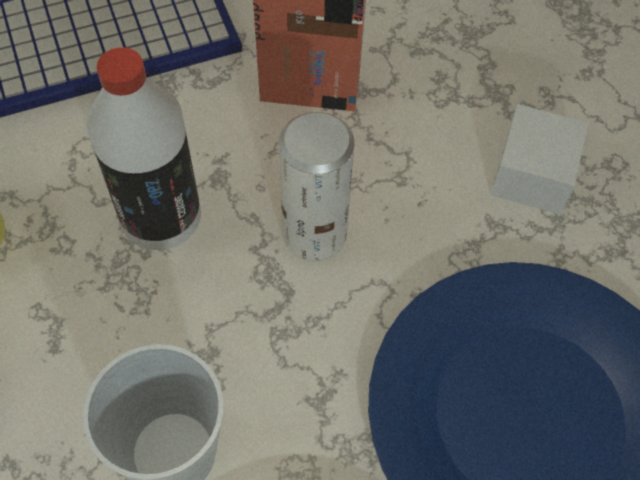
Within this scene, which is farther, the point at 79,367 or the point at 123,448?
the point at 79,367

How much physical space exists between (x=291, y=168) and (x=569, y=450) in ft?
0.939

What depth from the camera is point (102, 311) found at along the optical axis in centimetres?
68.5

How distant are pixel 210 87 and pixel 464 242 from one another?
0.893ft

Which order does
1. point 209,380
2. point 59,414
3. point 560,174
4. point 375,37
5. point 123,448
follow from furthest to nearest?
point 375,37 → point 560,174 → point 59,414 → point 123,448 → point 209,380

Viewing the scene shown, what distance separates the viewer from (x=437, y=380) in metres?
0.657

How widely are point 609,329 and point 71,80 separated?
0.505 meters

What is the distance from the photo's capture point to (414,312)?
673mm

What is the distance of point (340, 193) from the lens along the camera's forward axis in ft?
2.070

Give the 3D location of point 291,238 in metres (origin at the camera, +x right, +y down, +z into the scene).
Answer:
(-0.023, -0.001, 0.690)

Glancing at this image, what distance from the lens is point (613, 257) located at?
2.353 ft

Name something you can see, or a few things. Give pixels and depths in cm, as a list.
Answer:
- can [315, 184]: 60.8 cm
- block [540, 159]: 71.0 cm

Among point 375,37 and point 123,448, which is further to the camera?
point 375,37

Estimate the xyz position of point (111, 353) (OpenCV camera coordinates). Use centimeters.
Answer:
(-16.0, 8.7, 66.8)

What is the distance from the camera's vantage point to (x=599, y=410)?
2.126 ft

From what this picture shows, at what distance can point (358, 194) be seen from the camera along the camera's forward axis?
29.26 inches

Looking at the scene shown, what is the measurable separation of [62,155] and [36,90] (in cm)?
6.8

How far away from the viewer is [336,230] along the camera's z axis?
26.58 inches
